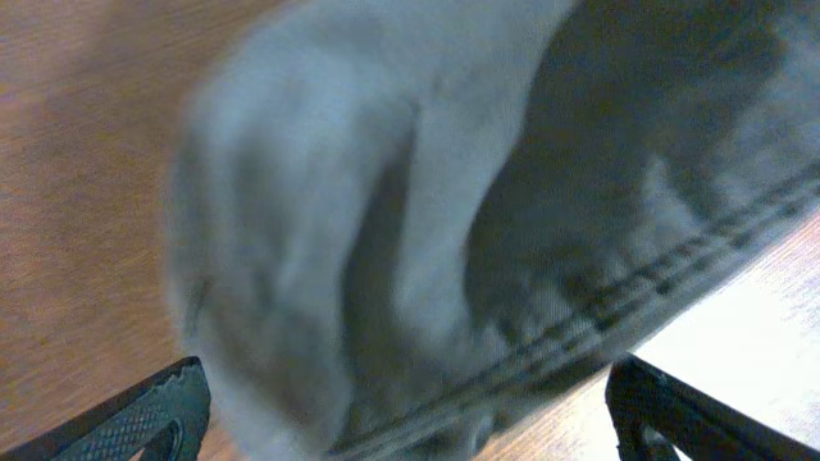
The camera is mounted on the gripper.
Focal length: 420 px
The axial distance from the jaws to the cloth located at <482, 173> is 13.6 cm.
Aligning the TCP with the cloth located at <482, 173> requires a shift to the right.
